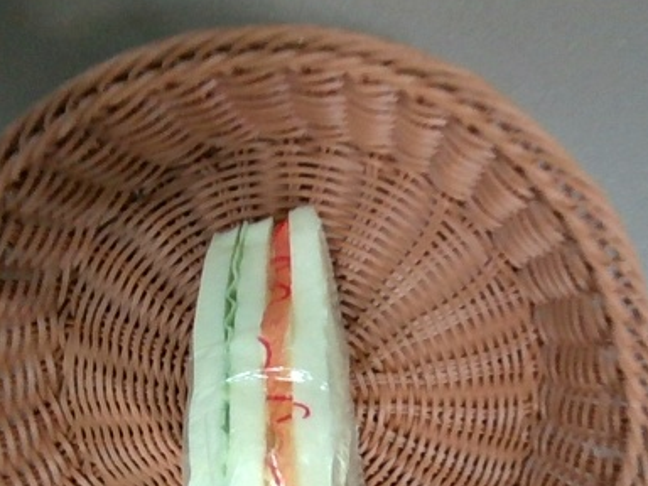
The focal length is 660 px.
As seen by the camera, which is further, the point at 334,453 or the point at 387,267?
the point at 387,267

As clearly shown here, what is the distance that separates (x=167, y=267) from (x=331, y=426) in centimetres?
11.5

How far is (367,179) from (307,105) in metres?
0.04

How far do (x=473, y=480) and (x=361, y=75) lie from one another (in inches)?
7.10

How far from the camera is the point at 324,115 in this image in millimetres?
259

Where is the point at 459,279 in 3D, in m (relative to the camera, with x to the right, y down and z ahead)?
(0.058, 0.016, 0.275)

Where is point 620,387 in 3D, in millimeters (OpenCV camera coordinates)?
(112, 54, 234)

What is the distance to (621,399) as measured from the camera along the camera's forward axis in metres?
0.23

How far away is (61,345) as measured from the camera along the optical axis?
301mm

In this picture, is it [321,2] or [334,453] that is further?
[321,2]

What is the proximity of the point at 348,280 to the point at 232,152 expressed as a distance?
0.07 metres

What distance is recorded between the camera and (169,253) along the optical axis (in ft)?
0.95

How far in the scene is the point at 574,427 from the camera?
0.850 feet

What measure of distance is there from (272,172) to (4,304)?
121 mm

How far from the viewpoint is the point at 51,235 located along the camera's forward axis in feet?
0.91

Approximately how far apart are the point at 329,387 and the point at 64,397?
0.493 feet

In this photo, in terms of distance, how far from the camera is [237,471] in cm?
20.7

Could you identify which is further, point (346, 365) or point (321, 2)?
point (321, 2)

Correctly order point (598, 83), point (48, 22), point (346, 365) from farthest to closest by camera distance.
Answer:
point (48, 22) > point (598, 83) > point (346, 365)

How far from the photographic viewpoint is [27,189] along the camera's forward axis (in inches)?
10.14

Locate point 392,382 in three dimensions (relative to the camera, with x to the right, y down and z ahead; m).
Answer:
(0.030, 0.061, 0.283)

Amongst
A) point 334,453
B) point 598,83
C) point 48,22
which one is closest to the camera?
point 334,453

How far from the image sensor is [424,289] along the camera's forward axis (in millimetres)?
276
